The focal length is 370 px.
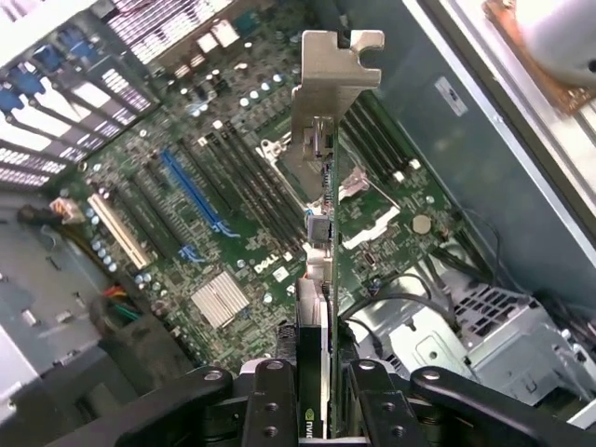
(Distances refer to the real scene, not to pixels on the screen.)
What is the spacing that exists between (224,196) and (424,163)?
0.676 feet

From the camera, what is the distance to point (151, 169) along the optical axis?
1.212 ft

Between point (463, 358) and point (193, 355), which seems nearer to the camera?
point (463, 358)

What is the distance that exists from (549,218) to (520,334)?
0.361ft

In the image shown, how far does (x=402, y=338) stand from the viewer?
29.7 centimetres

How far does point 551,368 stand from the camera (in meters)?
0.296

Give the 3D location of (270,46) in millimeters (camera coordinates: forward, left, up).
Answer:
(373, 27, 186)

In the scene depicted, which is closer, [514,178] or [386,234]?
[514,178]

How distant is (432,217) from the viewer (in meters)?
0.374

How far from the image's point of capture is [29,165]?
0.315m

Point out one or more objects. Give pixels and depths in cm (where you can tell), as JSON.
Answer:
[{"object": "small silver heatsink", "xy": [221, 300], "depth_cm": 36.4}, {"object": "gpu", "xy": [321, 278]}]

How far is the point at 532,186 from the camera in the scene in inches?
9.34

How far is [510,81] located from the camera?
0.411m

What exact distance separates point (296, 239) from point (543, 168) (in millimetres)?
217

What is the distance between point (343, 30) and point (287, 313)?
0.281 metres

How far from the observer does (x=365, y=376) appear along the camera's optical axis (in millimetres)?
100

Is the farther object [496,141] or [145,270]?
[145,270]

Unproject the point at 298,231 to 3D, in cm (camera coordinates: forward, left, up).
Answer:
(37.1, -0.1, -0.4)
